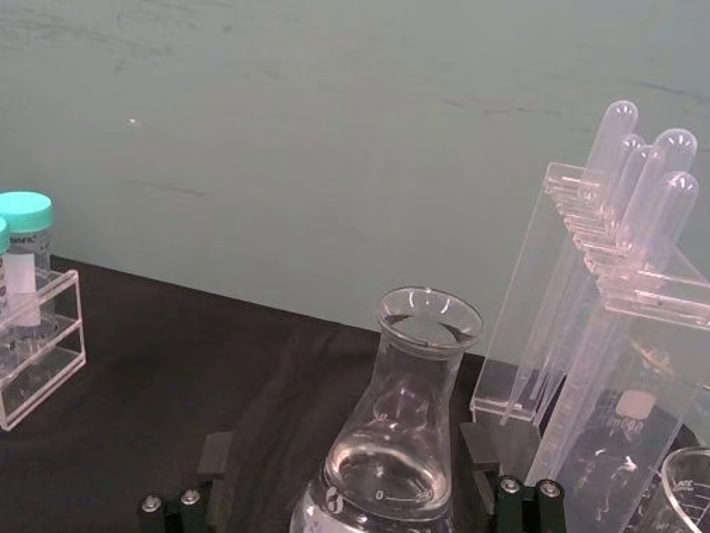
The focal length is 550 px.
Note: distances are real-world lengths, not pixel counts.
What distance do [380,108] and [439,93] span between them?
0.072 metres

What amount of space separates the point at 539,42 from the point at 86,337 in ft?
1.780

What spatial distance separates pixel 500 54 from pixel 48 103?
60.2cm

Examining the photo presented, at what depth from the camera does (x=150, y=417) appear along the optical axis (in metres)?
0.353

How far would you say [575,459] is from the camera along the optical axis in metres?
0.268

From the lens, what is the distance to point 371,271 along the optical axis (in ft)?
2.571

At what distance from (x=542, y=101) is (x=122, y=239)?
615mm

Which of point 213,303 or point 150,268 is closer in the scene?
point 213,303

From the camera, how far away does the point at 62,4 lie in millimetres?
675

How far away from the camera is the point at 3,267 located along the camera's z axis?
11.97 inches

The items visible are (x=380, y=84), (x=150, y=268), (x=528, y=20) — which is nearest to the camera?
(x=528, y=20)

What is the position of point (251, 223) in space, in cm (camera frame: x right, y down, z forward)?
(-14.7, -6.1, 77.8)

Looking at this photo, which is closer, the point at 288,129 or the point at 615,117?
the point at 615,117

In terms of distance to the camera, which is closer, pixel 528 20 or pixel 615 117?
pixel 615 117

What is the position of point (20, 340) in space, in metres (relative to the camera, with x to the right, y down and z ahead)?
(-0.206, 0.045, 0.327)

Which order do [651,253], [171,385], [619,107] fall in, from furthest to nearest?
1. [171,385]
2. [619,107]
3. [651,253]

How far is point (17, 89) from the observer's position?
73.6cm

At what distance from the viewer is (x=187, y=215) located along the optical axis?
78.8 centimetres

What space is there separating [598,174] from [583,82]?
1.265 feet

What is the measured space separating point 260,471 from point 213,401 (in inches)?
2.64

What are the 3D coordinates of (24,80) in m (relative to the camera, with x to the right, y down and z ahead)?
(-0.458, -0.258, 0.729)

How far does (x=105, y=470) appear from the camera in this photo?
0.310 metres

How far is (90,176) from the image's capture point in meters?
0.781
